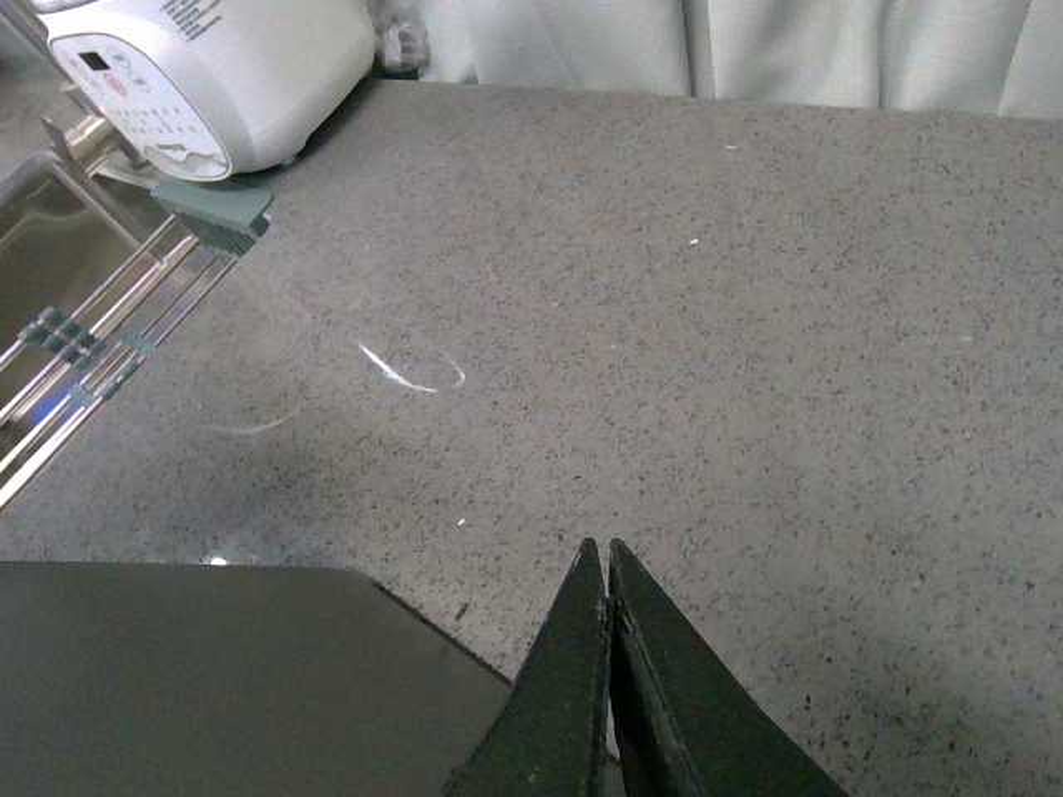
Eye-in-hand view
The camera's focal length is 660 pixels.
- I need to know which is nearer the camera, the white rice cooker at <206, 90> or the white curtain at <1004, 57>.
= white curtain
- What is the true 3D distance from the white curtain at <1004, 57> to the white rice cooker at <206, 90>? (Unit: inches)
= 19.5
